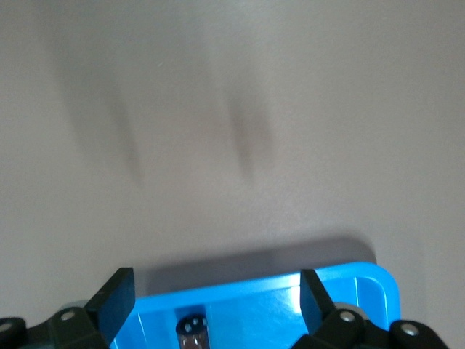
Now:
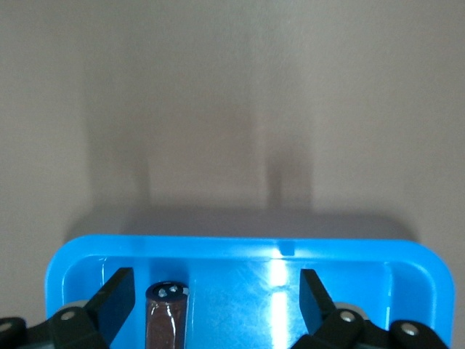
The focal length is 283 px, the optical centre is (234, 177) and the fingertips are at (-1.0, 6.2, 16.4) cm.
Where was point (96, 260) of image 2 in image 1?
[133, 317]
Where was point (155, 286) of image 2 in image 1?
[181, 322]
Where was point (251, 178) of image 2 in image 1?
[240, 228]
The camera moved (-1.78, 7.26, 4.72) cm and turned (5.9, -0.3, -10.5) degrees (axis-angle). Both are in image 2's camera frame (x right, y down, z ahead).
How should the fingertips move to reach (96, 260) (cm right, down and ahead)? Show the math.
Match in image 1: (133, 317)
Lens distortion: small
With the camera's turn undone = (133, 317) rotated by (-5.9, 0.3, 10.5) degrees = (101, 332)
Disparity in y = 332 − 260 = 72 px
Pixels from centre = 332 − 177 = 155 px
Depth = (focal length × move down − pixels from centre × move ahead) ÷ disparity = (283 × 7.26 − 155 × 4.72) ÷ 72 = (2054.58 − 731.6) ÷ 72 = 1322.98 ÷ 72 = 18.4 cm
Right of the camera = (x − centre x) × depth ÷ focal length = (96 − 234) × 18.4 ÷ 283 = -9.0 cm
Down from the camera = (y − centre y) × depth ÷ focal length = (260 − 177) × 18.4 ÷ 283 = 5.4 cm
From the fingertips = (right, down, depth) − fingertips = (-9.0, 5.4, 18.4) − (-1.0, 6.2, 16.4) = (-8.0, -0.8, 2.0) cm
Between the fingers? no
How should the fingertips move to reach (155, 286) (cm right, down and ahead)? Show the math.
Match in image 1: (181, 322)
Lens distortion: small
With the camera's turn undone = (181, 322) rotated by (-5.9, 0.3, 10.5) degrees = (150, 348)
Disparity in y = 348 − 286 = 62 px
Pixels from centre = 348 − 177 = 171 px
Depth = (focal length × move down − pixels from centre × move ahead) ÷ disparity = (283 × 7.26 − 171 × 4.72) ÷ 62 = (2054.58 − 807.12) ÷ 62 = 1247.46 ÷ 62 = 20.1 cm
Right of the camera ≈ -5.7 cm
Down from the camera ≈ 7.8 cm
From the fingertips = (right, down, depth) − fingertips = (-5.7, 7.8, 20.1) − (-1.0, 6.2, 16.4) = (-4.7, 1.6, 3.7) cm
Between the fingers? no
